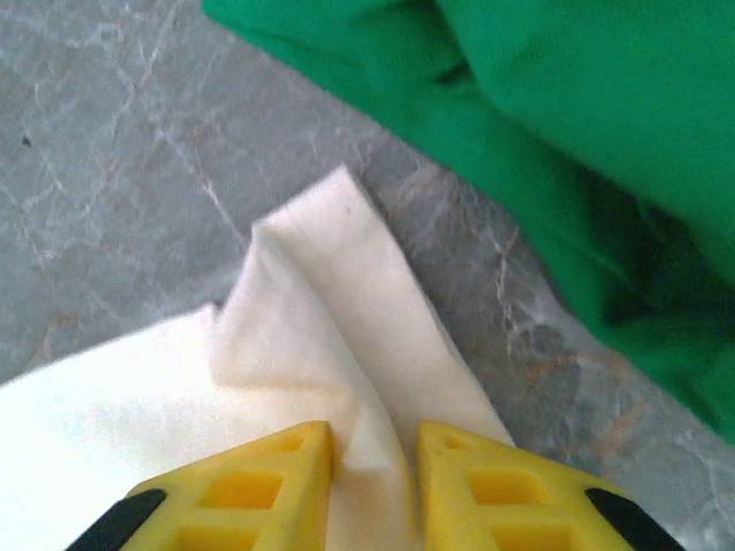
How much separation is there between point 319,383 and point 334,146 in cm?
5.1

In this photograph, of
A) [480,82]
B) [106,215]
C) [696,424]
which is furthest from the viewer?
[106,215]

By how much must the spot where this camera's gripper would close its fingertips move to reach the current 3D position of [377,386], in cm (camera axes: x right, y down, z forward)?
(0.1, -1.1, 0.3)

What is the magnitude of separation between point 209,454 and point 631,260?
99mm

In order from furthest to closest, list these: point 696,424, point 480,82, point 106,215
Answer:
point 106,215 → point 696,424 → point 480,82

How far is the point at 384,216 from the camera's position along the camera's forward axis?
94mm

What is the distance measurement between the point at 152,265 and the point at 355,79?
64 mm

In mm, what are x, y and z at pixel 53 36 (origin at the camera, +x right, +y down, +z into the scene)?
(-76, -56, 106)

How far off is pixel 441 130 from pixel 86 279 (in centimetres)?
9.3

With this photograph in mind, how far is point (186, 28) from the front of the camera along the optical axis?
9.9 cm

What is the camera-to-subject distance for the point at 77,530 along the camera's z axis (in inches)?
4.68

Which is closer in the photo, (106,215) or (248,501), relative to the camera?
(248,501)

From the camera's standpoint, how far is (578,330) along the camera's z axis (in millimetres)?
89

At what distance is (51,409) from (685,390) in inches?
5.72

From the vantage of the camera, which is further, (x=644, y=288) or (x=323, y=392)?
(x=323, y=392)

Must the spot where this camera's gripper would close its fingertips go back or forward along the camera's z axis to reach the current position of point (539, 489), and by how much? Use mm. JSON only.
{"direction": "back", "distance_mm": 27}

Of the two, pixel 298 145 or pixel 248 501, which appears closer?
pixel 248 501

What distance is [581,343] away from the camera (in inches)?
3.50

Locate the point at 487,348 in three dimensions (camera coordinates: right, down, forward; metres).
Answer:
(0.024, 0.016, 0.093)

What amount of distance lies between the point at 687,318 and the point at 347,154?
0.229ft

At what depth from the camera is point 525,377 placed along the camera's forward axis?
0.092 metres

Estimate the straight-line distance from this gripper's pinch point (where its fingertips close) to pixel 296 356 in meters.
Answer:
0.024

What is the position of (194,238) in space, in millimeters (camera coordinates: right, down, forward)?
(-41, -8, 104)

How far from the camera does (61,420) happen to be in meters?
0.117

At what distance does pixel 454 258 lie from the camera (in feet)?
0.303

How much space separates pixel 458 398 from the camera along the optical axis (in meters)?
0.093

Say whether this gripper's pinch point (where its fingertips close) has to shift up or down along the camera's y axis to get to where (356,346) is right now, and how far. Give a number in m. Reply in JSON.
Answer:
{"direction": "up", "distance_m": 0.019}
